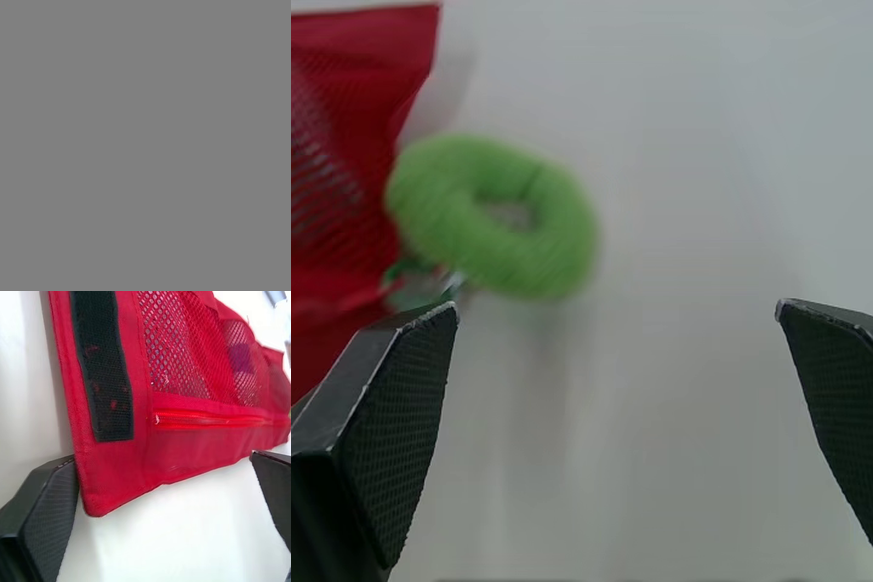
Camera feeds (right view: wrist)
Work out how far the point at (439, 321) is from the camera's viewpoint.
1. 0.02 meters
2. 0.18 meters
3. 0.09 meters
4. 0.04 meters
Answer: 3. 0.09 meters
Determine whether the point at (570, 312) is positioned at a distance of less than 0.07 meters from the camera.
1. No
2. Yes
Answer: 1. No
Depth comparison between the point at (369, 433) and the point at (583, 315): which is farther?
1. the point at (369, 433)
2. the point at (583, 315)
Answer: 2. the point at (583, 315)
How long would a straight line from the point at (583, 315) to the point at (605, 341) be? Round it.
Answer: 0.01 meters.
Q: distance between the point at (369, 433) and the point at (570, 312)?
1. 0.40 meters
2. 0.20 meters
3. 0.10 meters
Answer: 3. 0.10 meters
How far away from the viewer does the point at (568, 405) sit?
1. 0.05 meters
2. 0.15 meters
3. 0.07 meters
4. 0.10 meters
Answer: 2. 0.15 meters
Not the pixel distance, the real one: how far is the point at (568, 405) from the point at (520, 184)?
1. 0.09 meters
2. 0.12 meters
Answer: 1. 0.09 meters
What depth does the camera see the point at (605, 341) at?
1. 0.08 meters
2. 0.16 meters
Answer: 2. 0.16 meters
